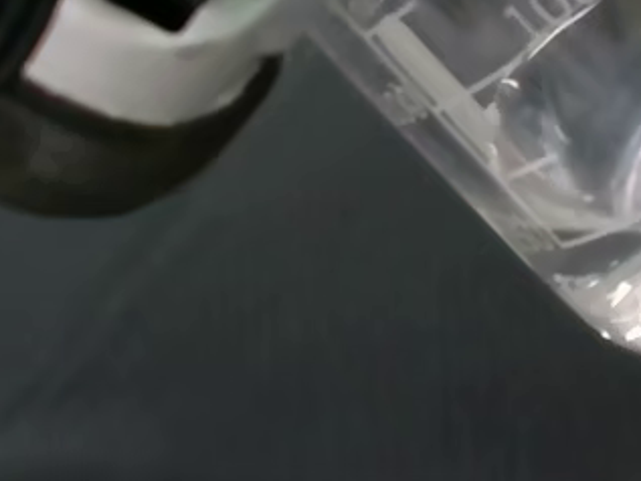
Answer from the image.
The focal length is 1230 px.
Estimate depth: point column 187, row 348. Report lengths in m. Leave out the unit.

0.425

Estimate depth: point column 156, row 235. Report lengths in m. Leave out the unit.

0.496

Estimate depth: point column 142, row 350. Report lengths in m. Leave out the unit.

0.438

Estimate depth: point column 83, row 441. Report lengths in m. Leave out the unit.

0.413

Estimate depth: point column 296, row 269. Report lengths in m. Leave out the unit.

0.429

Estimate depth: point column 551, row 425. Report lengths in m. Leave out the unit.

0.315

